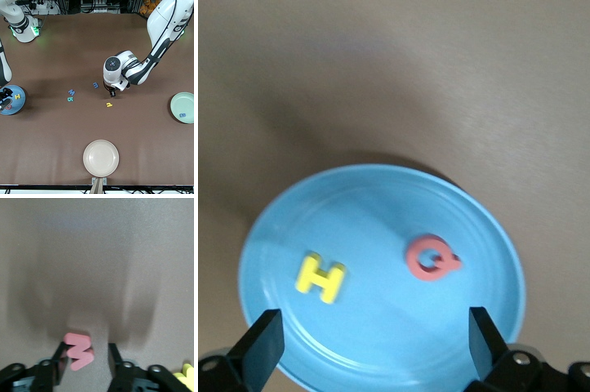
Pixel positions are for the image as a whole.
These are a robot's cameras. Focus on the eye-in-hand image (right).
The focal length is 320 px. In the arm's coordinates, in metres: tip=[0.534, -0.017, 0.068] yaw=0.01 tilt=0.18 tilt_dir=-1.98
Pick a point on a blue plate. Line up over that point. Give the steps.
Blue plate: pixel (380, 344)
Spot straight below the gripper: (388, 253)
Offset right in the image ≈ -0.008 m
Offset up in the image ≈ -0.080 m
Image right, in the arm's axes = (cos(yaw), sin(yaw)) = (cos(0.01), sin(0.01)) = (1.000, 0.010)
Image up, in the arm's axes = (-sin(yaw), cos(yaw)) = (-0.010, 1.000)
Move = offset right * image right + offset up * image up = -0.008 * (1.000, 0.010) + (-0.080) * (-0.010, 1.000) = (-0.007, -0.080) m
New position = tip + move = (0.534, -0.017) + (-0.007, -0.080) = (0.527, -0.097) m
Distance to move = sqrt((-0.007)^2 + (-0.080)^2) = 0.080 m
Lined up before moving (within 0.02 m)? 0.080 >= 0.02, so no
